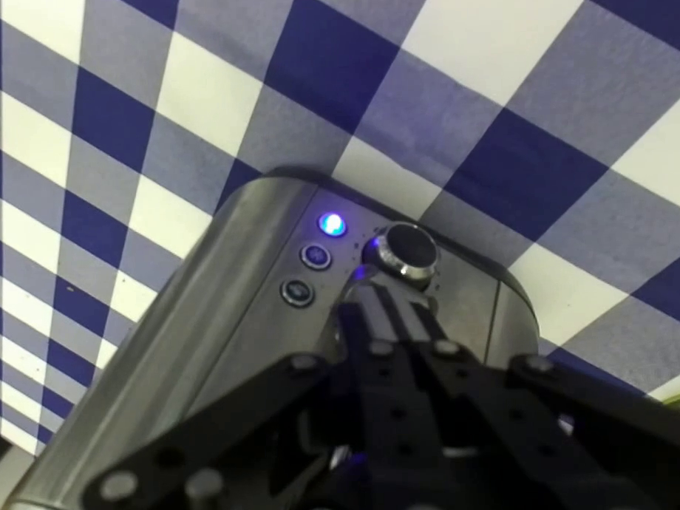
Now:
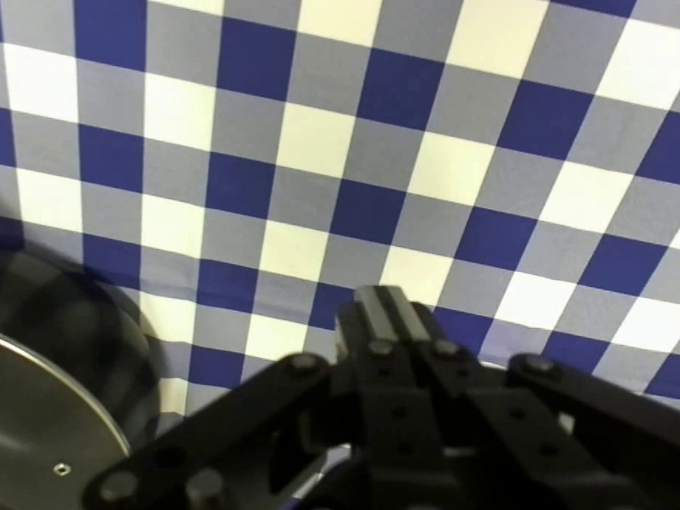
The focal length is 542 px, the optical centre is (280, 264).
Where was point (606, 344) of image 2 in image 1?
[600, 170]
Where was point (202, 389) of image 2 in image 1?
out of view
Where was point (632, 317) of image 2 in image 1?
[675, 120]
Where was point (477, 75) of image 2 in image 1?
out of view
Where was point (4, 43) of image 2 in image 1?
out of view
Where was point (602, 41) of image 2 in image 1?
out of view
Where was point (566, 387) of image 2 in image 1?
on the gripper
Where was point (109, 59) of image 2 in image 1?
out of view
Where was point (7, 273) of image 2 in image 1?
out of view
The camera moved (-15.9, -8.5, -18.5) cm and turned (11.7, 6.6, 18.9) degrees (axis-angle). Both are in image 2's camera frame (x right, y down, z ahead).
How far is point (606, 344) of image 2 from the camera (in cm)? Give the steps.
In image 1: (600, 170)
Lens distortion: small
Without the rotation = (600, 170) rotated by (-11.7, -6.6, -18.9) degrees = (488, 201)
Disparity in y = 201 - 344 = -143 px
Pixels from centre = 201 - 264 = -63 px
Depth = (focal length * move down - pixels from centre * move ahead) / disparity = (542 * (-8.5) - (-63) * (-18.5)) / (-143) = (-4607 - 1165.5) / (-143) = -5772.5 / (-143) = 40.4 cm
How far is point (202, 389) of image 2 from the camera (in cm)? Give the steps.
In image 1: out of view, so can't triangulate
Depth: about 47.1 cm
